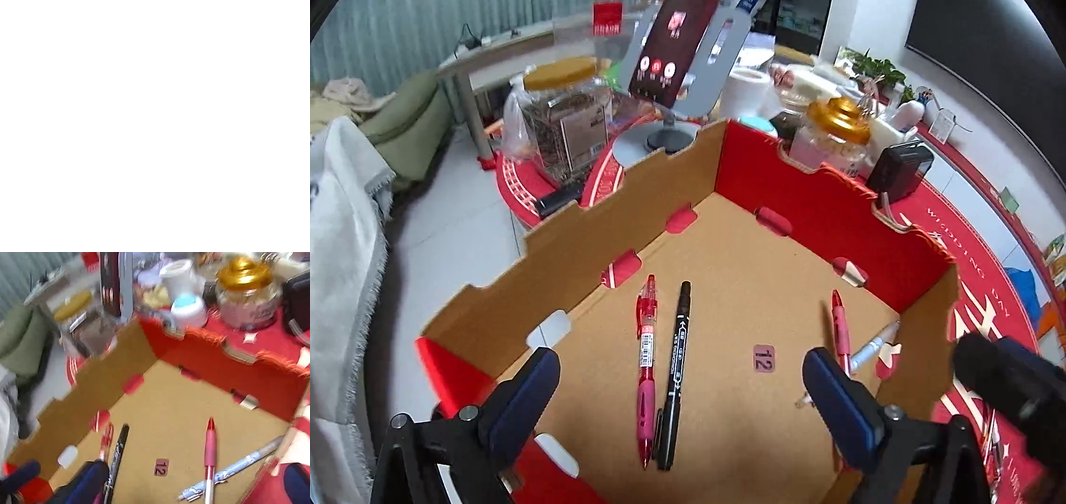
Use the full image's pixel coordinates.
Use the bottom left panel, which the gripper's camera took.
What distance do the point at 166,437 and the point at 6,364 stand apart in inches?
49.93

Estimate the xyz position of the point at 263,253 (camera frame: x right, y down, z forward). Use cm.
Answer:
(16.8, -21.4, 28.9)

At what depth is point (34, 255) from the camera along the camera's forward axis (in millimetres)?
1576

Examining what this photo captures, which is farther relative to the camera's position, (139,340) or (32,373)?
(32,373)

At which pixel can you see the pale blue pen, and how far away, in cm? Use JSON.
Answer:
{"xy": [233, 468], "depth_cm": 19.2}

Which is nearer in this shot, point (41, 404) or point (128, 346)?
point (128, 346)

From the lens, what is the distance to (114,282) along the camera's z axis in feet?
1.084

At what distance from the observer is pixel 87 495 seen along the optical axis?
0.286 ft

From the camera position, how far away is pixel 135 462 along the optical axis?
0.831 feet

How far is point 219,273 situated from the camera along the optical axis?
30.8cm

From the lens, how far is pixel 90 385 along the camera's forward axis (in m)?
0.294

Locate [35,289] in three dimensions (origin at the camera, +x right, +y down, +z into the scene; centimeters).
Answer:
(-80.4, -58.6, 119.6)

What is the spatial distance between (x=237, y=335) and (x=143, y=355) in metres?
0.153

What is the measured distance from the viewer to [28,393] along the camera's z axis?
57.21 inches

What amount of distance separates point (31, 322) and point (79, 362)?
1.314 meters

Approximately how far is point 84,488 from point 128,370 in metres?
0.250

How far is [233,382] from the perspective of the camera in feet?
0.784

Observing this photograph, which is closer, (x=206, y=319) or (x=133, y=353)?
(x=133, y=353)
